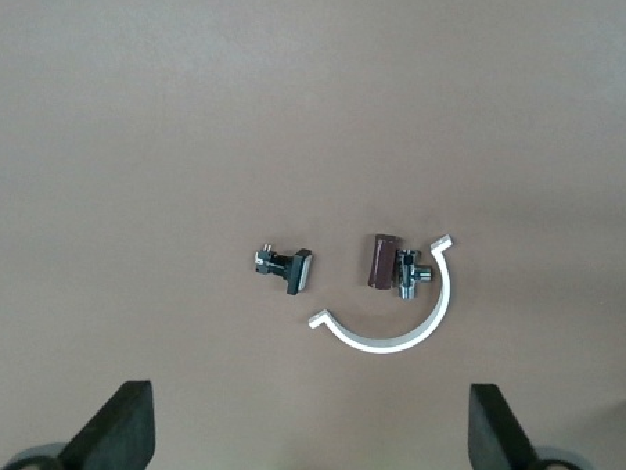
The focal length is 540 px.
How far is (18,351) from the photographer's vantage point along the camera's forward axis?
72.6 centimetres

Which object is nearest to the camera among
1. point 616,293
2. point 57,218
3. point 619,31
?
point 619,31

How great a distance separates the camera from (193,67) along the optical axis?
619mm

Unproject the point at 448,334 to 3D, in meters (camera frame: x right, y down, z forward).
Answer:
(0.168, 0.123, 0.663)

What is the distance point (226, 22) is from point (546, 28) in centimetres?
35.8

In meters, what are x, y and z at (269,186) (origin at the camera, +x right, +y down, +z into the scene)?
(-0.051, -0.058, 0.642)

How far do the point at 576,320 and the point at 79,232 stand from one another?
2.041ft

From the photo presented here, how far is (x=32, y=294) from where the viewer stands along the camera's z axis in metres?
0.706

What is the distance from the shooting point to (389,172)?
0.624m

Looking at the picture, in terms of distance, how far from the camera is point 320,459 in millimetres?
720

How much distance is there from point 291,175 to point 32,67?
329 mm

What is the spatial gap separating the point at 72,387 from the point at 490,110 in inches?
25.01

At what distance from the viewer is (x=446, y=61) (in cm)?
58.8

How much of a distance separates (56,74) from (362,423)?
1.869 ft

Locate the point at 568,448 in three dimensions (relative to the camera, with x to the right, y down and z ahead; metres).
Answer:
(0.330, 0.275, 0.683)

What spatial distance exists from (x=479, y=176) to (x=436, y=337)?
0.674ft

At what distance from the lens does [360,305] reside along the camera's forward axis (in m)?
0.665

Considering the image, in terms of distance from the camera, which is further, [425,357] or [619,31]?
[425,357]

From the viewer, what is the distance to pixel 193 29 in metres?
0.609

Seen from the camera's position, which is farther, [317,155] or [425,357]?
[425,357]

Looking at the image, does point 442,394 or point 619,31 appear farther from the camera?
point 442,394

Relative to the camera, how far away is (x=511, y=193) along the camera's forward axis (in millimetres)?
615

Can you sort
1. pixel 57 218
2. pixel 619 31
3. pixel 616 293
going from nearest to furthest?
pixel 619 31
pixel 616 293
pixel 57 218
